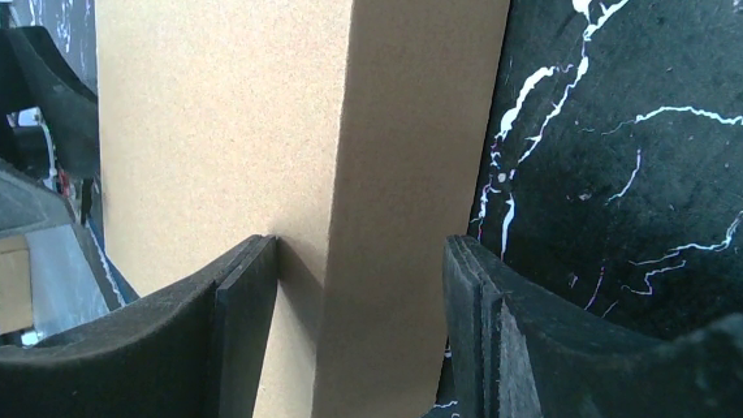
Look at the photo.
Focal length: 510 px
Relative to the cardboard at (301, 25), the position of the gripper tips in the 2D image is lower.
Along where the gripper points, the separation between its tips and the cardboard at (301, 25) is 0.03 m.
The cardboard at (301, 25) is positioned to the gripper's left.
